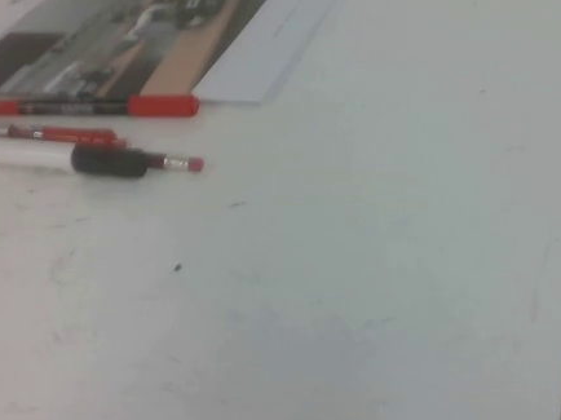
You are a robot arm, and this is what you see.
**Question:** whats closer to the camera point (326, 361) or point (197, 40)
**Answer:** point (326, 361)

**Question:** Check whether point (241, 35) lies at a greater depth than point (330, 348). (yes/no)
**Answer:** yes

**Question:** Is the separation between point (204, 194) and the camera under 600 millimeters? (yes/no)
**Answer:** yes

